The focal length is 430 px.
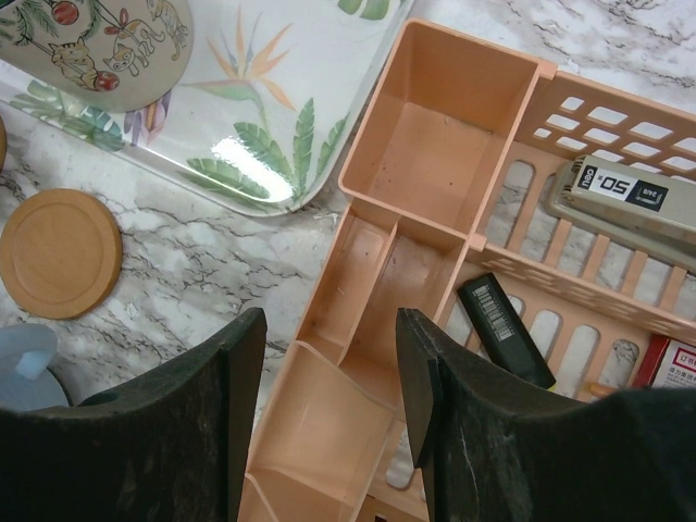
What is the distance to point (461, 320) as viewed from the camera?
10.45 inches

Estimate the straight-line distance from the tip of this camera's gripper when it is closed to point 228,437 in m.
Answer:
0.059

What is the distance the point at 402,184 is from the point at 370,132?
0.071m

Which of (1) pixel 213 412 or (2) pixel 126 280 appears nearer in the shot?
(1) pixel 213 412

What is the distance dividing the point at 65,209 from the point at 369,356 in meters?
0.229

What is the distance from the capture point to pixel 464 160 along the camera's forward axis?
0.269 meters

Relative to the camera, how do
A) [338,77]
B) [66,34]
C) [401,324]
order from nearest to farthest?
[401,324] < [66,34] < [338,77]

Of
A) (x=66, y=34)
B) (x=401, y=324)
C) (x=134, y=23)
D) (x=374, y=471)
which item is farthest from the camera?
(x=134, y=23)

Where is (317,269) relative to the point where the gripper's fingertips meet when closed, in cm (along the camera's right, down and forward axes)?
(-1.5, -1.4, 12.9)

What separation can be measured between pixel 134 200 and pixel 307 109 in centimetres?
13.4

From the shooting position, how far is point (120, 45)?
233 millimetres

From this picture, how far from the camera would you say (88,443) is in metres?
0.047

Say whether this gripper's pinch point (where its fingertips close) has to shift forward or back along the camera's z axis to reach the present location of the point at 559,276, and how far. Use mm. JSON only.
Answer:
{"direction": "forward", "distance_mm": 31}

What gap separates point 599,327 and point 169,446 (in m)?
0.259

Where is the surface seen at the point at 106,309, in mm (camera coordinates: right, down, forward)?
(-168, 32, 292)

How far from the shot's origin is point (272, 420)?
240 millimetres

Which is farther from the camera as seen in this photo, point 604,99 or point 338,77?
point 338,77

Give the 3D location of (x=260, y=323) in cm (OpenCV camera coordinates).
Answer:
(-2.9, 2.0, 13.9)

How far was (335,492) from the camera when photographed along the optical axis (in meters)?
0.245

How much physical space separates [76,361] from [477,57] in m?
0.312

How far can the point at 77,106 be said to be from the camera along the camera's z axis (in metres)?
0.295

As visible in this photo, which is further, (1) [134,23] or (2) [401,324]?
(1) [134,23]

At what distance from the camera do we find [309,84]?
27.8 cm

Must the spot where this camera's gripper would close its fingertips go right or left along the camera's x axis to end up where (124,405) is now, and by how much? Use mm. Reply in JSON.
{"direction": "left", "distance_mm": 30}

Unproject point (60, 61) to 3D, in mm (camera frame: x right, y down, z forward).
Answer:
(-152, -106, 221)

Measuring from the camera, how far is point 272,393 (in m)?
0.237

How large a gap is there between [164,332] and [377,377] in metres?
0.154
